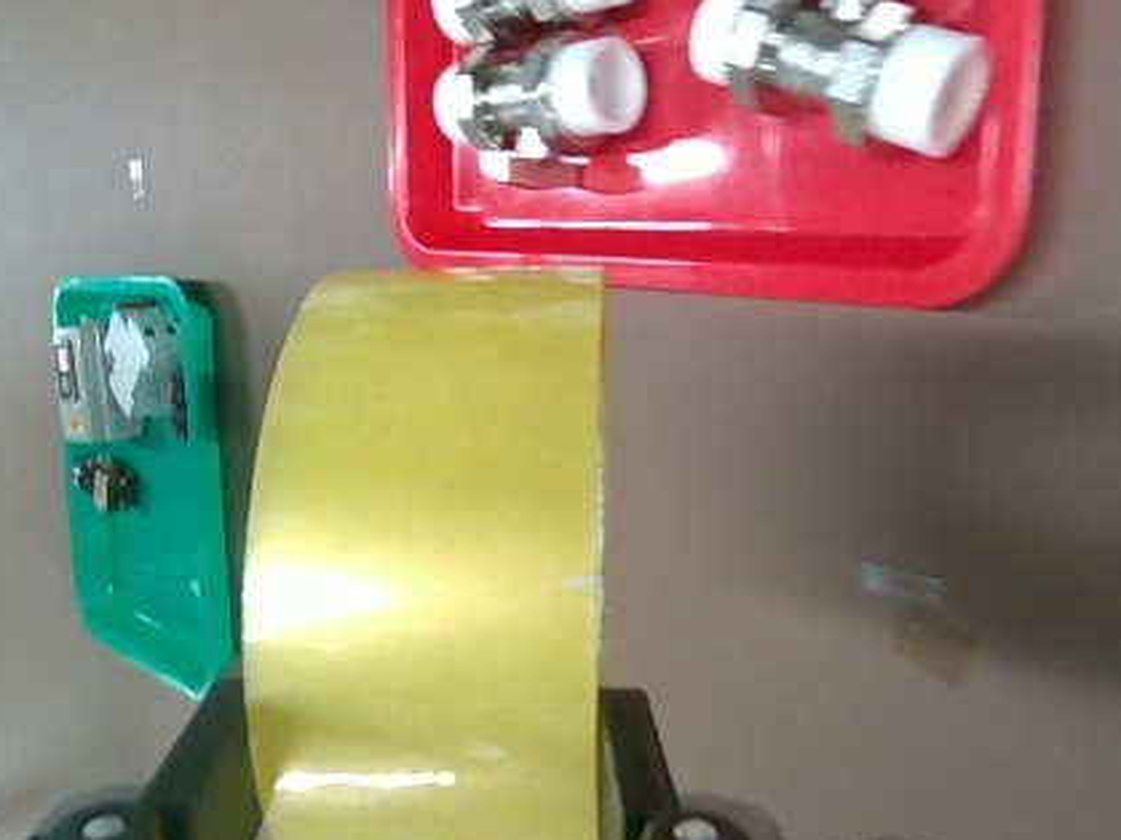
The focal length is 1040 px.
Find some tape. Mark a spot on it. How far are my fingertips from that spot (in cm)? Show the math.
Where the fingertips would meet: pixel (436, 742), depth: about 16.4 cm
Tape: pixel (432, 552), depth: about 14.0 cm
Ahead = object depth - fingertip depth = 14.0 - 16.4 = -2.4 cm
Right of the fingertips: about 0.1 cm
Down from the fingertips: about -3.4 cm
Distance = sqrt(ahead^2 + right^2 + down^2) = sqrt((-2.4)^2 + 0.1^2 + (-3.4)^2) = 4.2 cm
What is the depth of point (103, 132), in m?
0.892
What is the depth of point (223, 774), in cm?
13.6
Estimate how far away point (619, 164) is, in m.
0.483
